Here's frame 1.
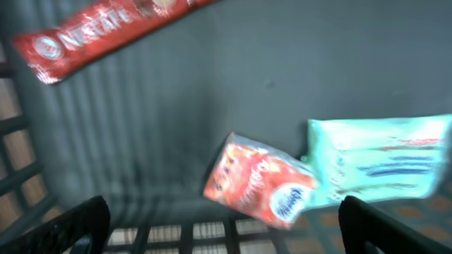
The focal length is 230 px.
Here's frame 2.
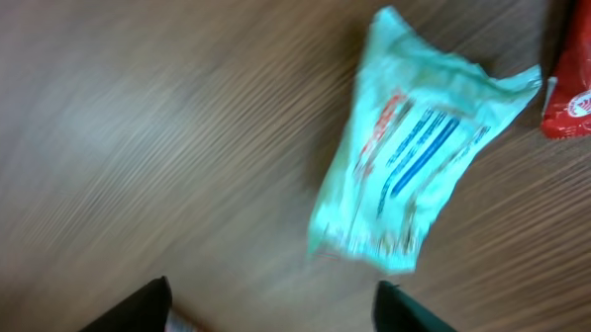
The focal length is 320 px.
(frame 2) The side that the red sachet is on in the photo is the right.
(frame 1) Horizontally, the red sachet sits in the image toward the left.
